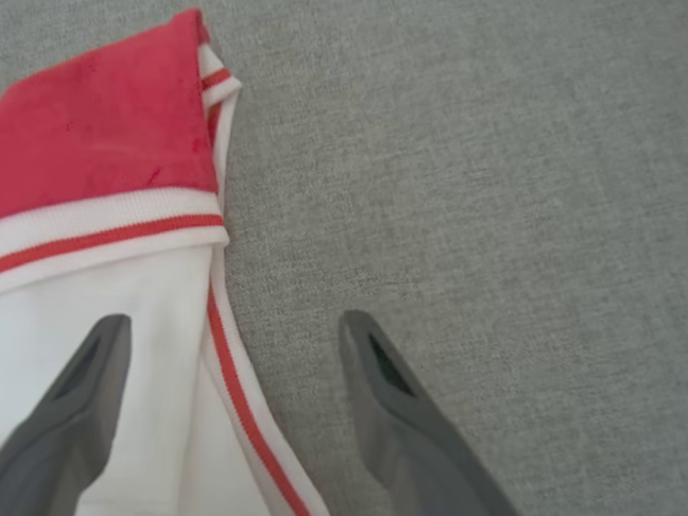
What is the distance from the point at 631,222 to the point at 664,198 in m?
0.012

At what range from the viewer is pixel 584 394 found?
0.452 feet

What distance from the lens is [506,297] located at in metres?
0.146

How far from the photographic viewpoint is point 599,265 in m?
0.150

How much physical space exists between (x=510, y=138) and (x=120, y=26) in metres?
0.134

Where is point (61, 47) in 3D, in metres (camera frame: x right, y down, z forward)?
(-0.098, -0.074, 0.175)

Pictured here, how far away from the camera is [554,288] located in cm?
14.7

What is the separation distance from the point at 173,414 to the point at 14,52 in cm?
14.5

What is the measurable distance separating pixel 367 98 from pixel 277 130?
2.9cm

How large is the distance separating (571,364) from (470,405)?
2.7cm

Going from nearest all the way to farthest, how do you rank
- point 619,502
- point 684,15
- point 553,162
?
point 619,502
point 553,162
point 684,15

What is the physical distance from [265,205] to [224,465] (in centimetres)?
7.4

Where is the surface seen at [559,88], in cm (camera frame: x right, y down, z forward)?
(6.2, -4.9, 17.0)

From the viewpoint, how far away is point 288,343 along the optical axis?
140 millimetres

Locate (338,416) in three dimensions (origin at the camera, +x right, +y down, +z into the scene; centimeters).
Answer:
(-0.1, 4.1, 13.4)

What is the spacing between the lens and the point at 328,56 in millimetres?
173

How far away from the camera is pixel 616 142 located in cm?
16.3

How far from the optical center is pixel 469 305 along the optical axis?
0.145m

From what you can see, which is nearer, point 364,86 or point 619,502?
point 619,502

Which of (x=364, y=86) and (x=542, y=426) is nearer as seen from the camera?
(x=542, y=426)

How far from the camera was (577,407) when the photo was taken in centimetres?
13.7

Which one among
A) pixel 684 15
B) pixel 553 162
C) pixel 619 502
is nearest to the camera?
pixel 619 502

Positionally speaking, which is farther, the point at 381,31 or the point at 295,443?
the point at 381,31
